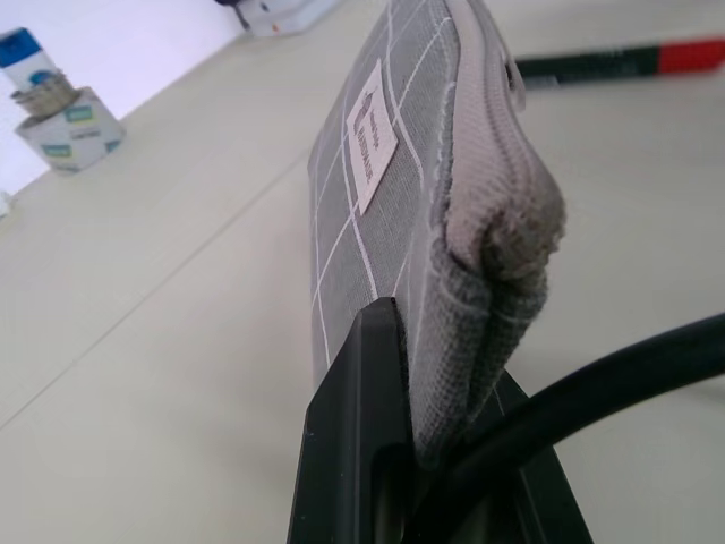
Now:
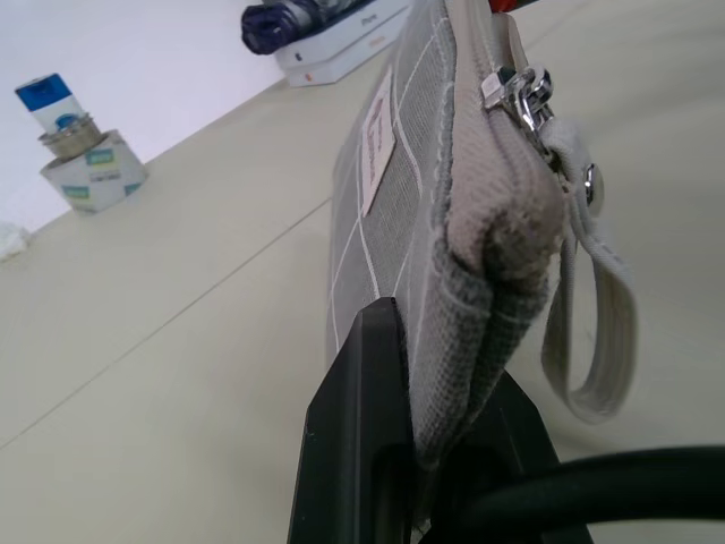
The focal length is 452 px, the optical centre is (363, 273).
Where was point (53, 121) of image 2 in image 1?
[26, 78]
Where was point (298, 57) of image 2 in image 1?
[264, 7]
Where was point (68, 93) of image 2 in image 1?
[38, 48]
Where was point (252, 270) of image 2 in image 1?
[269, 197]
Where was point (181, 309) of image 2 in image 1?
[210, 237]
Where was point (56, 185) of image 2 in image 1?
[34, 144]
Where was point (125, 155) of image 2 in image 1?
[102, 112]
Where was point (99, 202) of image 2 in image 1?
[81, 160]
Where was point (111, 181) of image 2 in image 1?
[92, 139]
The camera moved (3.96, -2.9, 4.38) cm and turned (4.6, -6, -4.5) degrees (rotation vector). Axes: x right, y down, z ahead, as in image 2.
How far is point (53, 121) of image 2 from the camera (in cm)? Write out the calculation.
Match in image 1: (26, 78)
Lens distortion: small
With the camera's turn undone = (26, 78) rotated by (-4.6, 6, 4.5) degrees = (116, 109)
Parallax in x = 116 - 53 = 63 px
Pixels from centre = 116 - 363 = -247 px
Depth = (focal length × move right - pixels from centre × move ahead) / parallax = (452 × 3.96 - (-247) × 4.38) / 63 = (1789.92 - (-1081.86)) / 63 = 2871.78 / 63 = 45.6 cm
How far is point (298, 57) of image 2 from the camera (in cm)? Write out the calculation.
Match in image 1: (264, 7)
Lens distortion: small
With the camera's turn undone = (264, 7) rotated by (-4.6, 6, 4.5) degrees = (334, 52)
Parallax in x = 334 - 298 = 36 px
Pixels from centre = 334 - 363 = -29 px
Depth = (focal length × move right - pixels from centre × move ahead) / parallax = (452 × 3.96 - (-29) × 4.38) / 36 = (1789.92 - (-127.02)) / 36 = 1916.94 / 36 = 53.2 cm
